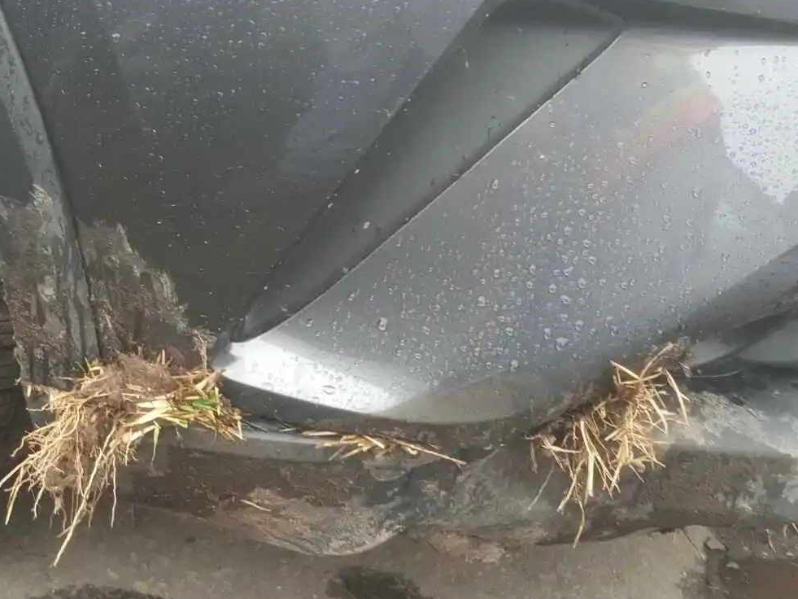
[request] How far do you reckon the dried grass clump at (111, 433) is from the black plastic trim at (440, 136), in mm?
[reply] 285 mm
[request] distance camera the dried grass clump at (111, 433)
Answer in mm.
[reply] 925 mm
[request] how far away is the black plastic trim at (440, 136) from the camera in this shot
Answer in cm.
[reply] 86.6 cm
